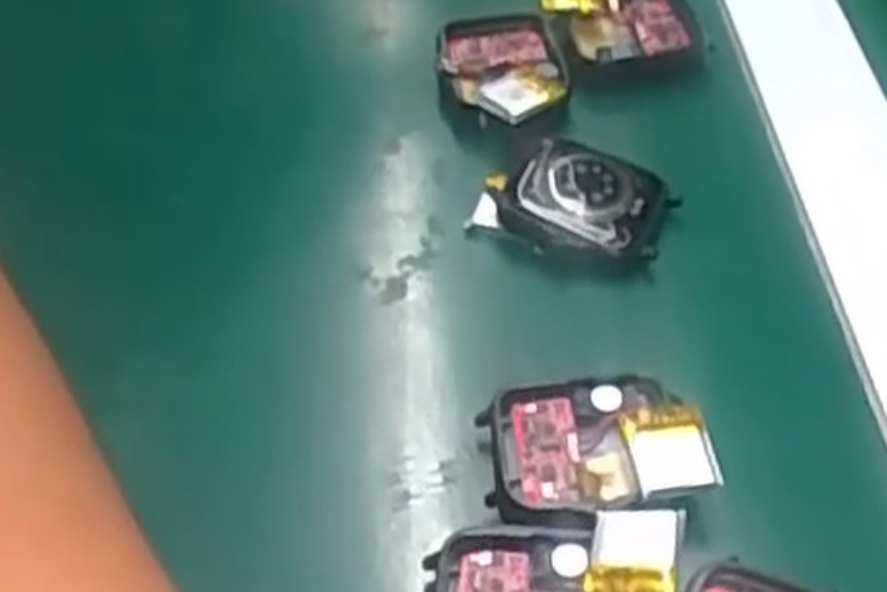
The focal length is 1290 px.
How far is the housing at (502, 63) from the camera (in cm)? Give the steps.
Edge pixels: (436, 70), (568, 70)
Physical size: about 4.0 cm
Apparent size = 568 - 436 = 132 px
Depth = focal length * physical size / apparent size = 1290 * 4.0 / 132 = 39.1 cm
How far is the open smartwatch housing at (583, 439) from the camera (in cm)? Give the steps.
Edge pixels: (488, 498), (718, 458)
Physical size: about 5.4 cm
Apparent size = sqrt((718 - 488)^2 + (498 - 458)^2) = 233 px
Depth = focal length * physical size / apparent size = 1290 * 5.4 / 233 = 29.9 cm
